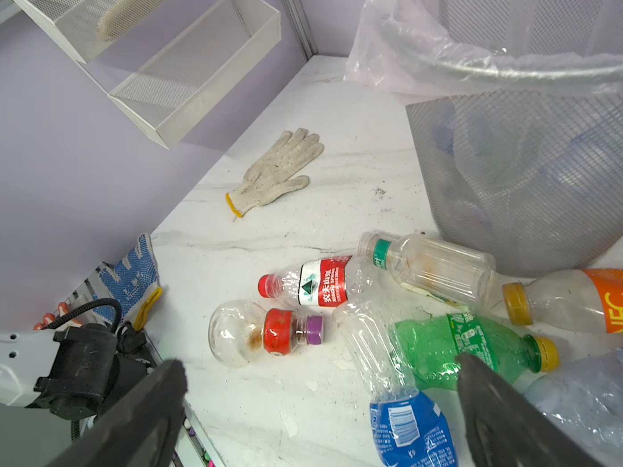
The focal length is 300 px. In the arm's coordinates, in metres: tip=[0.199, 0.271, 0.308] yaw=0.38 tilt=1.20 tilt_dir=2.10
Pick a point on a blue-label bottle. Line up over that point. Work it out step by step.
Blue-label bottle: at (412, 432)
Spot straight below the gripper: (413, 435)
Error right in the picture ≈ 0.000 m
Error up in the picture ≈ 0.002 m
Picture right, in the arm's axes = (cos(yaw), sin(yaw)) = (cos(0.38), sin(0.38)) = (0.929, 0.371)
Picture up, in the arm's axes = (-sin(yaw), cos(yaw)) = (-0.371, 0.929)
Move = error right × picture right + error up × picture up = 0.000 × (0.929, 0.371) + 0.002 × (-0.371, 0.929) = (-0.001, 0.002) m
Target = tip + move = (0.199, 0.271) + (-0.001, 0.002) = (0.198, 0.273) m
Length of the move = √((-0.001)² + 0.002²) = 0.002 m
Already lined up (within 0.02 m)? 0.002 < 0.02, so yes
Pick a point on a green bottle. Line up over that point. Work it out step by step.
Green bottle: at (440, 354)
Spot straight below the gripper: (413, 435)
Error right in the picture ≈ 0.039 m
Error up in the picture ≈ 0.060 m
Picture right, in the arm's axes = (cos(yaw), sin(yaw)) = (cos(0.38), sin(0.38)) = (0.929, 0.371)
Picture up, in the arm's axes = (-sin(yaw), cos(yaw)) = (-0.371, 0.929)
Move = error right × picture right + error up × picture up = 0.039 × (0.929, 0.371) + 0.060 × (-0.371, 0.929) = (0.014, 0.070) m
Target = tip + move = (0.199, 0.271) + (0.014, 0.070) = (0.213, 0.341) m
Length of the move = √(0.014² + 0.070²) = 0.071 m
Already lined up (within 0.02 m)? 0.071 ≥ 0.02, so no
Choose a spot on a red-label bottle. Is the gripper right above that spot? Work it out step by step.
Red-label bottle: at (322, 281)
Spot straight below the gripper: (413, 435)
Error right in the picture ≈ -0.080 m
Error up in the picture ≈ 0.150 m
Picture right, in the arm's axes = (cos(yaw), sin(yaw)) = (cos(0.38), sin(0.38)) = (0.929, 0.371)
Picture up, in the arm's axes = (-sin(yaw), cos(yaw)) = (-0.371, 0.929)
Move = error right × picture right + error up × picture up = -0.080 × (0.929, 0.371) + 0.150 × (-0.371, 0.929) = (-0.130, 0.110) m
Target = tip + move = (0.199, 0.271) + (-0.130, 0.110) = (0.069, 0.381) m
Length of the move = √((-0.130)² + 0.110²) = 0.170 m
Lined up (within 0.02 m)? 0.170 ≥ 0.02, so no
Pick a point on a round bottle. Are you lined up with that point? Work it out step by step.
Round bottle: at (246, 333)
Spot straight below the gripper: (413, 435)
Error right in the picture ≈ -0.180 m
Error up in the picture ≈ 0.103 m
Picture right, in the arm's axes = (cos(yaw), sin(yaw)) = (cos(0.38), sin(0.38)) = (0.929, 0.371)
Picture up, in the arm's axes = (-sin(yaw), cos(yaw)) = (-0.371, 0.929)
Move = error right × picture right + error up × picture up = -0.180 × (0.929, 0.371) + 0.103 × (-0.371, 0.929) = (-0.205, 0.029) m
Target = tip + move = (0.199, 0.271) + (-0.205, 0.029) = (-0.006, 0.300) m
Length of the move = √((-0.205)² + 0.029²) = 0.207 m
Lined up (within 0.02 m)? 0.207 ≥ 0.02, so no
